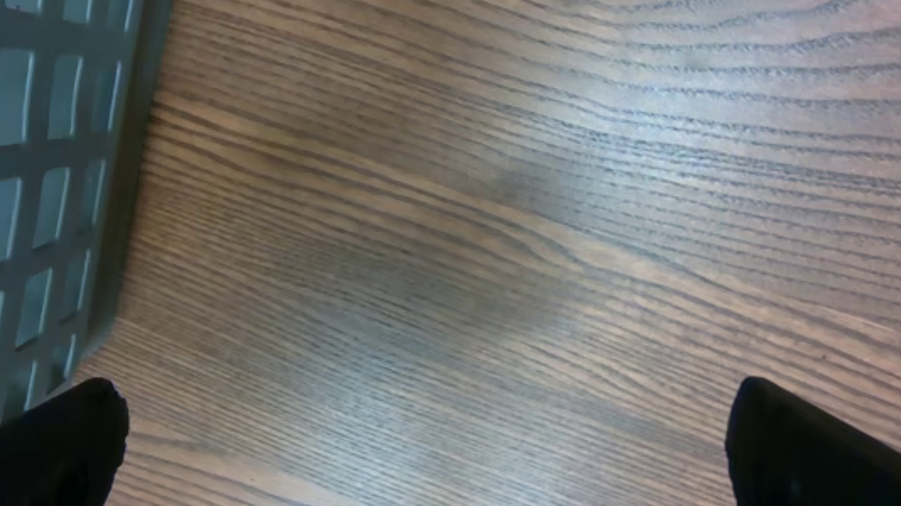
Prompt: Measure how far the grey plastic basket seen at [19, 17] is from the gripper's fingertips.
Response: 0.141 m.

